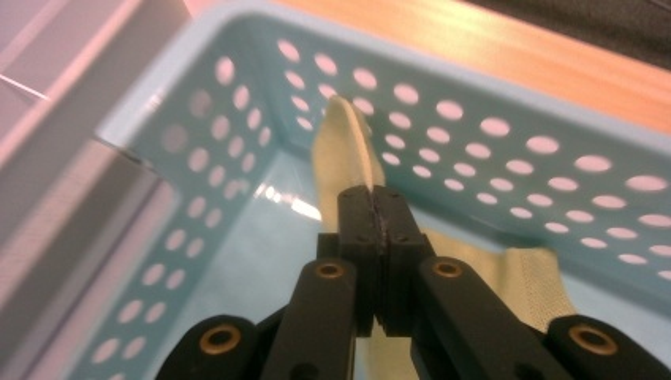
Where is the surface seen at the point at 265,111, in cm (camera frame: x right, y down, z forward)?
(-3.1, -3.5, 15.5)

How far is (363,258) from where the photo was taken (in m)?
0.076

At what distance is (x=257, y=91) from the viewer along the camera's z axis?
14.1 centimetres

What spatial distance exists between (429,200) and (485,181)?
0.120 feet

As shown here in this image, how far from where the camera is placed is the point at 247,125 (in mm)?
148

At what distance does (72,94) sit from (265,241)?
3.76 inches

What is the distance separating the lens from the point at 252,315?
0.157m

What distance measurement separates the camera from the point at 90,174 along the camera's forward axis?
95 mm

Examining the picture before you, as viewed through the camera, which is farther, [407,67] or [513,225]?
[513,225]

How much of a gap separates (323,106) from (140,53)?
2.94 inches

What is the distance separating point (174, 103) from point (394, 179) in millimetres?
104

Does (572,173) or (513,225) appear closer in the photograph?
(572,173)

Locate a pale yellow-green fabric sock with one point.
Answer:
(341, 149)

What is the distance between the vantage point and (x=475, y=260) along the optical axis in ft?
0.516

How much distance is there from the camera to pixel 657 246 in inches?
4.84

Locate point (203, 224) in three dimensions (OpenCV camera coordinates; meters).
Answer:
(-0.056, 0.015, 0.147)

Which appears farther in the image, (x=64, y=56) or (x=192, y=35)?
(x=64, y=56)

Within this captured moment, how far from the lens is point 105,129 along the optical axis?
10.0cm
